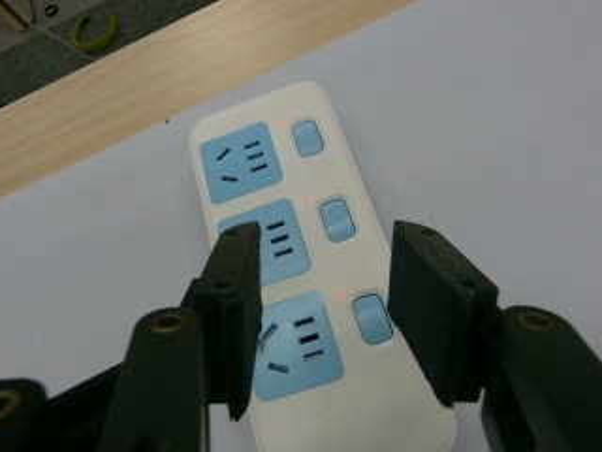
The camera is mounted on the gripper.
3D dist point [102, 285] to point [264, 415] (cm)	12
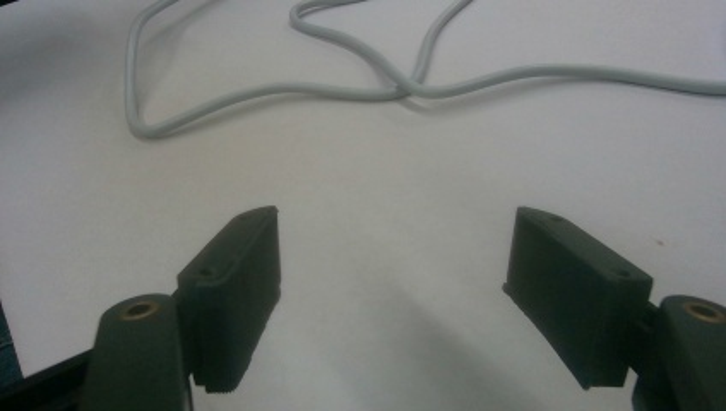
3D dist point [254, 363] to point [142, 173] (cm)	14
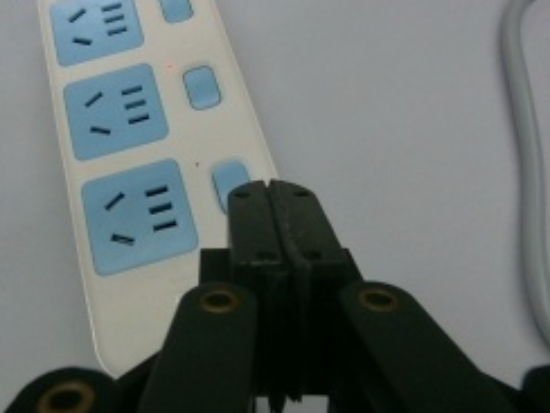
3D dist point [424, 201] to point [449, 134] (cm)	3
